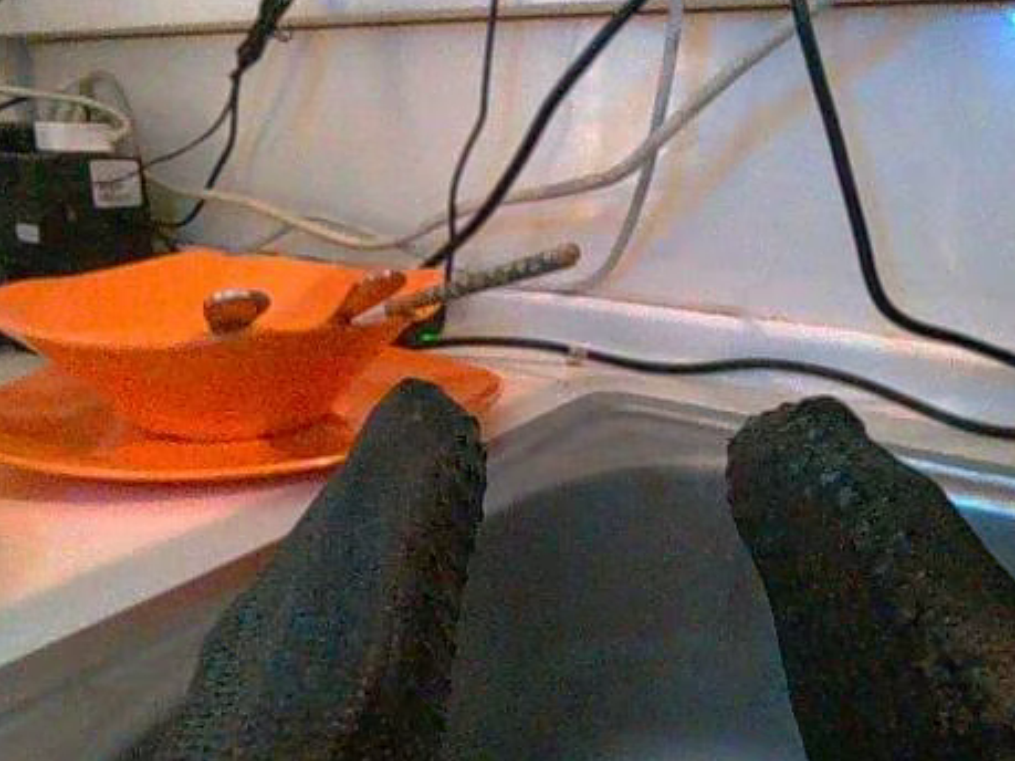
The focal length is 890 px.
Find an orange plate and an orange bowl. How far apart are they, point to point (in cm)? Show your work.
Orange plate: pixel (43, 421), depth: about 37.9 cm
Orange bowl: pixel (191, 399), depth: about 34.3 cm
Difference in the image plane: about 8.0 cm
Depth difference = 37.9 - 34.3 = 3.6 cm
Total distance = sqrt(difference in the image plane^2 + depth difference^2) = sqrt(8.0^2 + 3.6^2) = 8.8 cm
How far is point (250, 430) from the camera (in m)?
0.372
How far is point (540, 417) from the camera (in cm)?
43.1
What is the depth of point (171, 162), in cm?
70.8
